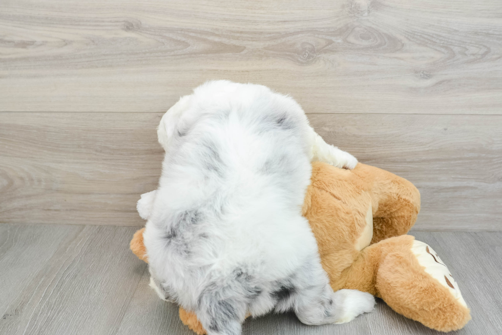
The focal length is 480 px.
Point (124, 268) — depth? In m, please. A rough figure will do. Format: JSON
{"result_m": 0.64}
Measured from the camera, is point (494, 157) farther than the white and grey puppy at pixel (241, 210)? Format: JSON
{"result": true}
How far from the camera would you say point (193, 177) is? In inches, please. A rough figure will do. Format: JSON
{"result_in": 19}
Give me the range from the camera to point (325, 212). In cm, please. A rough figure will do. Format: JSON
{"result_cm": 53}
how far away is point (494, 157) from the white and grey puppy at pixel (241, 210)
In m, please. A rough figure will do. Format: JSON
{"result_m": 0.41}
